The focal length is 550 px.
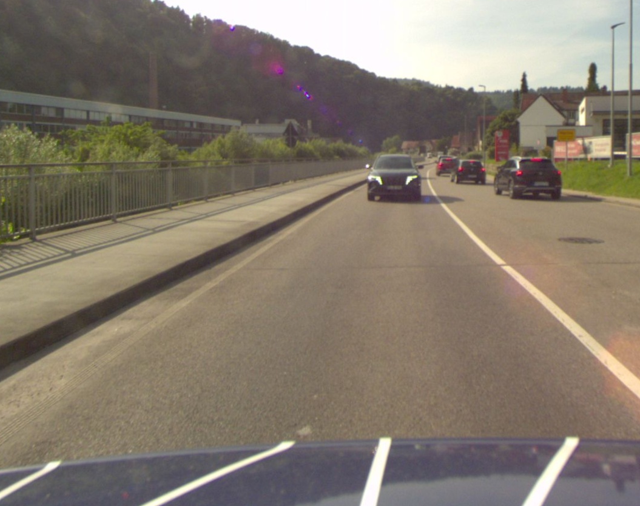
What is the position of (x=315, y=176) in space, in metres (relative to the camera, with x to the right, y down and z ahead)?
(-0.05, -4.65, 32.74)

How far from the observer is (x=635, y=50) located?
18.2 m

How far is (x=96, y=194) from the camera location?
11152 millimetres

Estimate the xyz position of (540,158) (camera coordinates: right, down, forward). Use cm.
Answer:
(734, -307, 1718)

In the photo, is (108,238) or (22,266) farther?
(108,238)

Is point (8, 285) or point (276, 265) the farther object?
point (276, 265)

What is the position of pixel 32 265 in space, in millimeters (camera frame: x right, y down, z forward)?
(-3710, 94, 7953)

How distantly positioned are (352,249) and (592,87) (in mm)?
47439

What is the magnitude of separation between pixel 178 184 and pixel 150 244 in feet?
17.3

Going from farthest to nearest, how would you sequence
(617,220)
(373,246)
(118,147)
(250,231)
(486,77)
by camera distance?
(118,147) → (486,77) → (250,231) → (373,246) → (617,220)

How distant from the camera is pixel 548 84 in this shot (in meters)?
71.5

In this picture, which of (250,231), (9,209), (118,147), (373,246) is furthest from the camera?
(118,147)

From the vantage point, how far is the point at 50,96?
82016 millimetres

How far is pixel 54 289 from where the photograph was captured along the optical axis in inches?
265

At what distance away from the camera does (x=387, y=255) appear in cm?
931

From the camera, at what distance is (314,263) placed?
8776mm

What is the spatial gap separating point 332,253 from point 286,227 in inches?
141

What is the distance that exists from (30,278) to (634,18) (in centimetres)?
2045

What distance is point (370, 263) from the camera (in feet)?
28.3

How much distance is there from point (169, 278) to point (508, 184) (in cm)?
1022

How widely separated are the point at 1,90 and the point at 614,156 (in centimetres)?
7651

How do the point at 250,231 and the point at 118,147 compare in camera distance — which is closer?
the point at 250,231

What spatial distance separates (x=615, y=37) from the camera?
69.7ft
